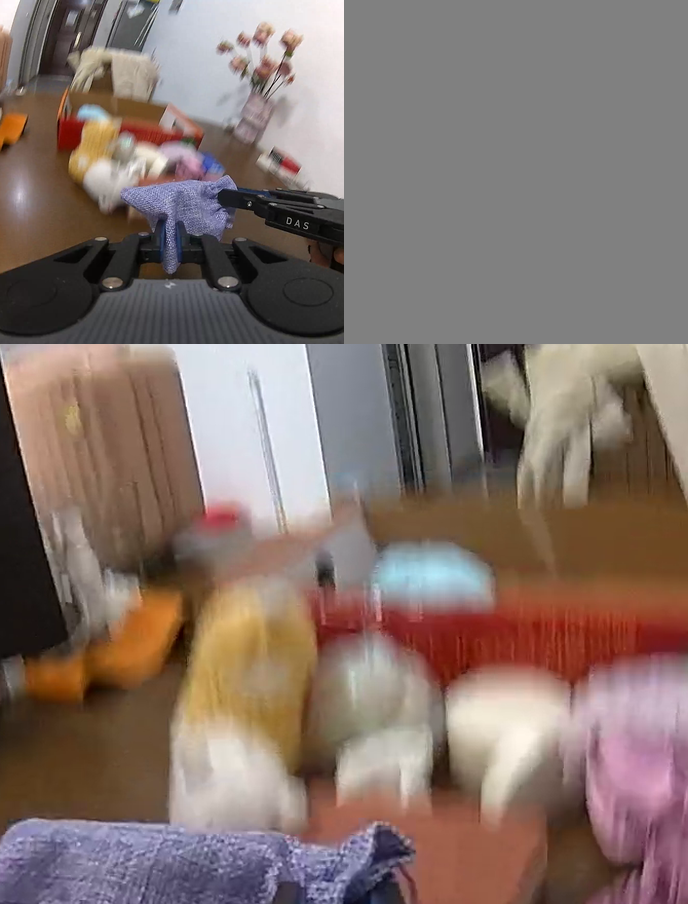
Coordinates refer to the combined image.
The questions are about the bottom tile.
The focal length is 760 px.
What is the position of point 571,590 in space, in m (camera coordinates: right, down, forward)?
(0.171, -0.028, 0.560)

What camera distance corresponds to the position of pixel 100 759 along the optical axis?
421 millimetres

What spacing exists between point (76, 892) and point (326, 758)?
0.19 meters

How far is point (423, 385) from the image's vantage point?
4085mm

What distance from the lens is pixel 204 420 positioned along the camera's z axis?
3115mm

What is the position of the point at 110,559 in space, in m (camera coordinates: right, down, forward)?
(-0.223, -0.065, 0.709)

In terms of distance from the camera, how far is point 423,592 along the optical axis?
1.640 ft

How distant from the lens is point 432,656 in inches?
15.31

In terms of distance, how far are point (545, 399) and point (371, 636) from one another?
91.5 centimetres

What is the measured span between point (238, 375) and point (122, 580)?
2466 mm

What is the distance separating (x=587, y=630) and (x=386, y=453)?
3.35 m

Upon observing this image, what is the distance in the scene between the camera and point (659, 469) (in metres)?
1.12

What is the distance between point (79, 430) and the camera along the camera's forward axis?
692mm

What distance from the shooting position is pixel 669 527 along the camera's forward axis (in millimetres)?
522

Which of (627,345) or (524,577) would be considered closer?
(524,577)

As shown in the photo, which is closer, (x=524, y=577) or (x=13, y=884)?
(x=13, y=884)

